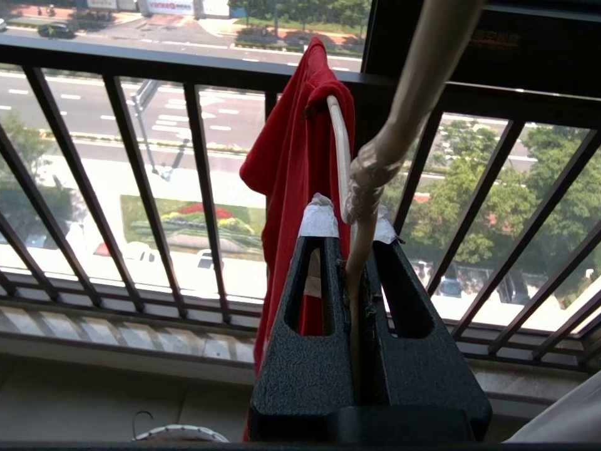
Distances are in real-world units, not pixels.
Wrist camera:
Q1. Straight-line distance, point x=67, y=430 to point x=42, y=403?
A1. About 14 cm.

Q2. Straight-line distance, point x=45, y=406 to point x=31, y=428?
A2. About 7 cm.

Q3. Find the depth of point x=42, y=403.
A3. About 136 cm.

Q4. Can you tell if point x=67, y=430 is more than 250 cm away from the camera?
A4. No.

